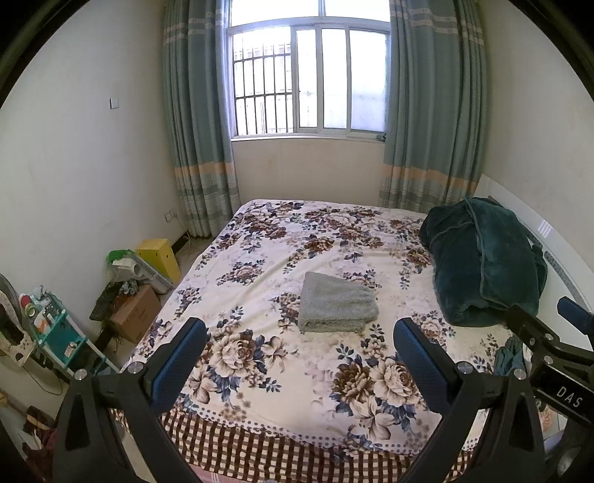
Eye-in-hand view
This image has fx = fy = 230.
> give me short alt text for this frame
Gripper view of a bedroom with a bed
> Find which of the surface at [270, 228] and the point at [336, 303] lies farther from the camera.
The surface at [270, 228].
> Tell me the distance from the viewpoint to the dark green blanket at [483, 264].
It's roughly 0.72 metres from the lens.
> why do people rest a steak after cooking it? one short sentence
Resting lets the juices settle so less runs out when you cut it.
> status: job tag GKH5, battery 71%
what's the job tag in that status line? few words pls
Job tag is GKH5
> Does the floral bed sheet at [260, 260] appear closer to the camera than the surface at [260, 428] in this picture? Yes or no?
no
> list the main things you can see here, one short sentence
I can see a bed, bedding, a folded cloth, curtains, a window, a cardboard box, a small cart and black gripper parts.
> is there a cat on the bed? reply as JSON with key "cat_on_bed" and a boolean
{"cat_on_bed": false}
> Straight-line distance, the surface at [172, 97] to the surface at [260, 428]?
Just about 2.36 metres.
